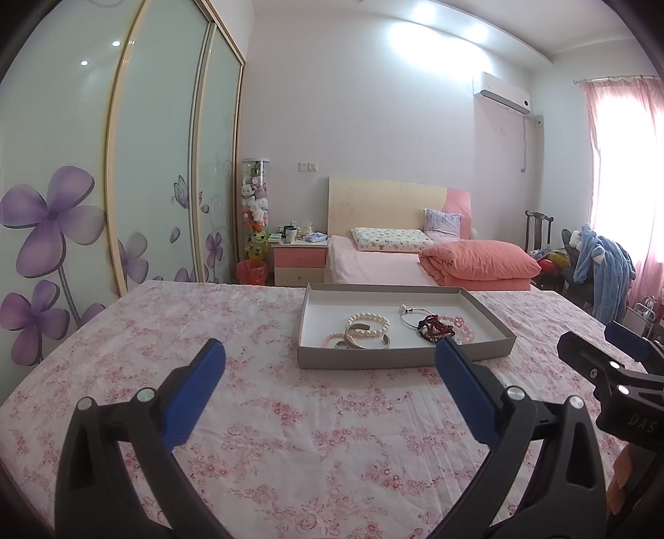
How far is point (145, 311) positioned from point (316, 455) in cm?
40.8

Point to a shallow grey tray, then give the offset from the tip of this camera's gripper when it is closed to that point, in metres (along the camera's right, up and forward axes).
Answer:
[399, 358], offset (0.085, -0.075, 0.168)

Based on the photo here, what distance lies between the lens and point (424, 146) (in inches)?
86.76

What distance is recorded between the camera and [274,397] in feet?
0.82

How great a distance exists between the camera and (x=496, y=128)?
84.05 inches

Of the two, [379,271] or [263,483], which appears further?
[379,271]

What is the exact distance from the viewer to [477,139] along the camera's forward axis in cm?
218.1

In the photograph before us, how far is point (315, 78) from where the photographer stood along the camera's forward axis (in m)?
1.93

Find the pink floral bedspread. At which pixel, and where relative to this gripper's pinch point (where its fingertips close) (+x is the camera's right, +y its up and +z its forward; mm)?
(290, 414), offset (-42, -114, 100)

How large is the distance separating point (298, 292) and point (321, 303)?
7.7 centimetres

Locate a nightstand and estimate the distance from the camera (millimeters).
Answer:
[298, 261], 2114 millimeters

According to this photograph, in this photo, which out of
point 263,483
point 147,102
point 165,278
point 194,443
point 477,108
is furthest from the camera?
point 477,108

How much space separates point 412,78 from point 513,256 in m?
2.01

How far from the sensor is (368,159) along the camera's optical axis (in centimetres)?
222.8

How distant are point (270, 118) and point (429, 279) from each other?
1970 millimetres

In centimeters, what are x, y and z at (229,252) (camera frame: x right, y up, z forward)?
(-91.8, 16.5, 217.7)

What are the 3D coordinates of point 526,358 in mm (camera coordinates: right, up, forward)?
(312, -141, 301)

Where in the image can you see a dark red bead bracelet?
(435, 328)

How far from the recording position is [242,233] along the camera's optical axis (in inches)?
93.21

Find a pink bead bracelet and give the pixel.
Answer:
(461, 328)

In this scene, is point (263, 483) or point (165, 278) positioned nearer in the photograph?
point (263, 483)

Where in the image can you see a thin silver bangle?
(415, 317)

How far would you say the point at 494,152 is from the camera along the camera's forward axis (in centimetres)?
222.9
